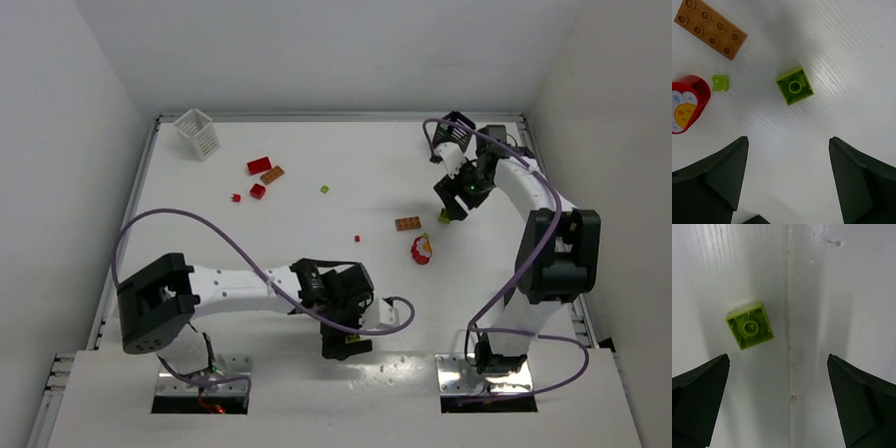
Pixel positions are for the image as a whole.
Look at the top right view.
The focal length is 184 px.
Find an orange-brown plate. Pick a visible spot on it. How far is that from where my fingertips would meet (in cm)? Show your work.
Where the fingertips would meet: pixel (788, 141), depth ≈ 14.9 cm
Orange-brown plate: pixel (710, 28), depth ≈ 17.8 cm
Ahead = object depth - fingertip depth = 17.8 - 14.9 = 2.9 cm
Right of the fingertips ≈ -7.7 cm
Down from the fingertips ≈ -10.6 cm
Distance = √(ahead² + right² + down²) = √(2.9² + (-7.7)² + (-10.6)²) = 13.4 cm
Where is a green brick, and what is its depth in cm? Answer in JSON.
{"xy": [795, 85], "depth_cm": 20.1}
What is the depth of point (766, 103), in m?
0.224
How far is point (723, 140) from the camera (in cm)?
24.3
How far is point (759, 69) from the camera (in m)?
0.207
